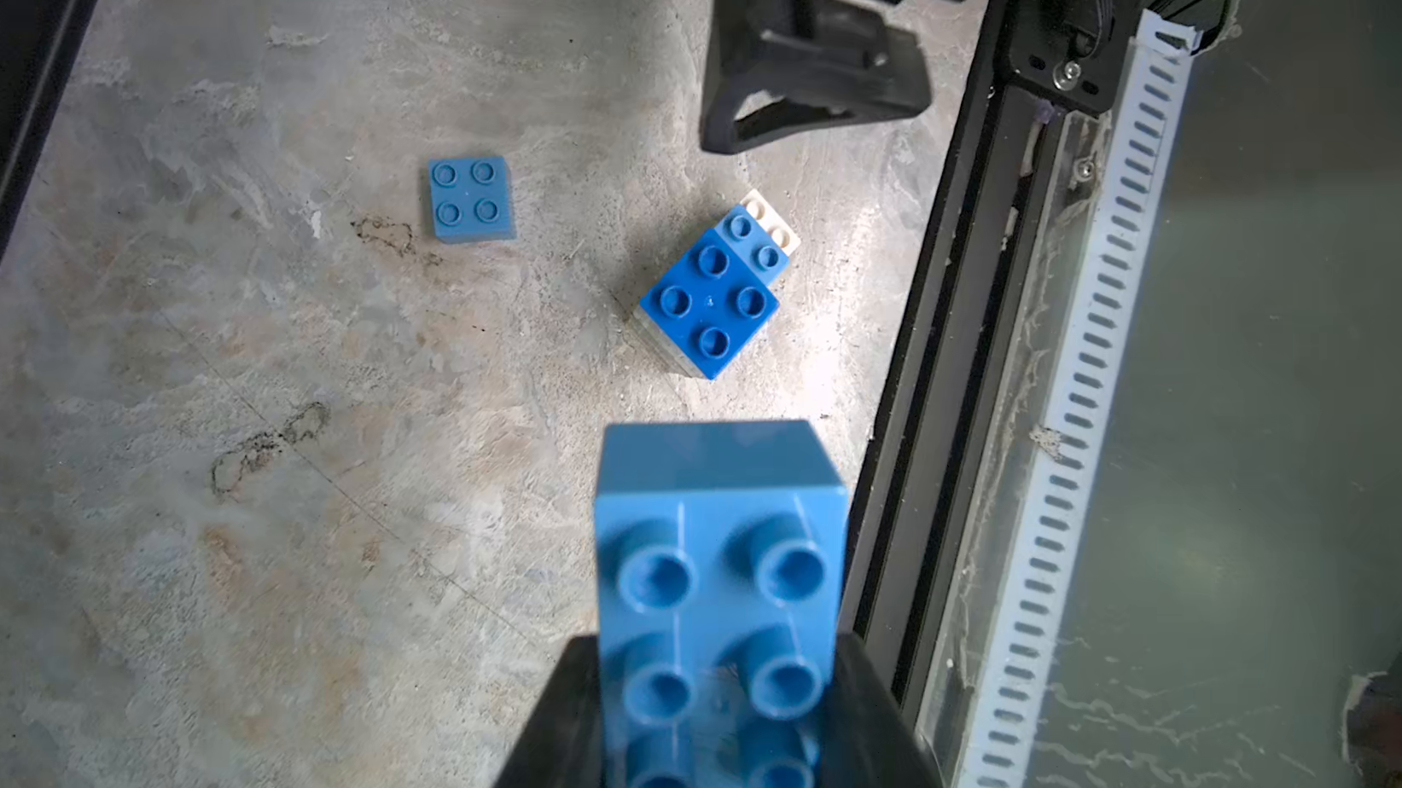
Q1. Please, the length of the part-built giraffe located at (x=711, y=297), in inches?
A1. approximately 3 inches

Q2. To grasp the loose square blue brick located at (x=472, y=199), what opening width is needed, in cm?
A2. approximately 4 centimeters

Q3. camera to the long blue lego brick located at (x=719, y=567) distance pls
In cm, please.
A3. approximately 7 centimeters

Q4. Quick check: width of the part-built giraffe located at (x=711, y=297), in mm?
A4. approximately 48 millimeters

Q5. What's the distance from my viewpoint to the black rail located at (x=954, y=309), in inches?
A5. approximately 12 inches

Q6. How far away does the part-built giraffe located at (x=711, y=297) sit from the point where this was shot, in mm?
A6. approximately 263 millimeters

